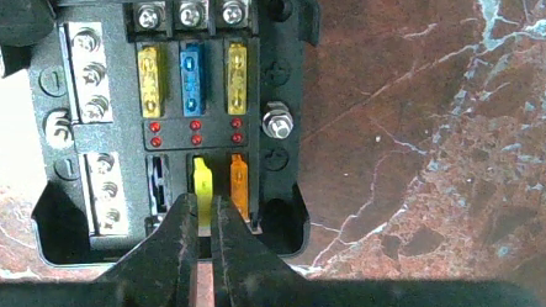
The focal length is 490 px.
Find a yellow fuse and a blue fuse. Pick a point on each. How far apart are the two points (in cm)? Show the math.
Yellow fuse: at (238, 54), depth ≈ 14.0 cm
Blue fuse: at (191, 54), depth ≈ 13.8 cm
Offset across the image ≈ 1.3 cm
Depth offset = 14.0 - 13.8 = 0.2 cm
Total distance = sqrt(offset across the image^2 + depth offset^2) = sqrt(1.3^2 + 0.2^2) = 1.3 cm
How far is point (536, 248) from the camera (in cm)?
19.9
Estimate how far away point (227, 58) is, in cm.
14.2
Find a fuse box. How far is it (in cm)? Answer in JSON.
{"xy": [167, 91], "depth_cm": 14.5}
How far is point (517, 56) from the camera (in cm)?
16.7
